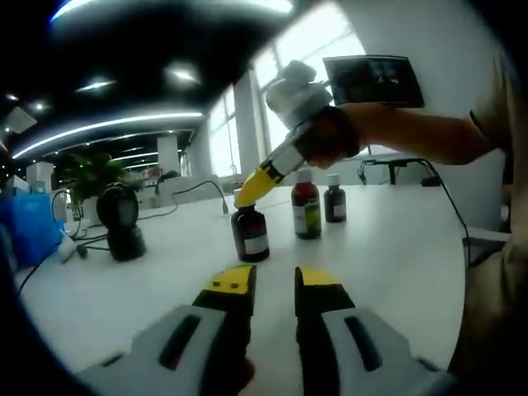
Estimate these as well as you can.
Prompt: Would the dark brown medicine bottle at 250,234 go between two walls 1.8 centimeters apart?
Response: no

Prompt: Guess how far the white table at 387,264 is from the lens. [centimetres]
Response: Roughly 15.8 centimeters from the viewpoint.

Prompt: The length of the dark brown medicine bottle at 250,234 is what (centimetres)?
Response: It's 7.3 centimeters long.

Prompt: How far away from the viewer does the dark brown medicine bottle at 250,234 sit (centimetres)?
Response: Roughly 21.7 centimeters from the viewpoint.

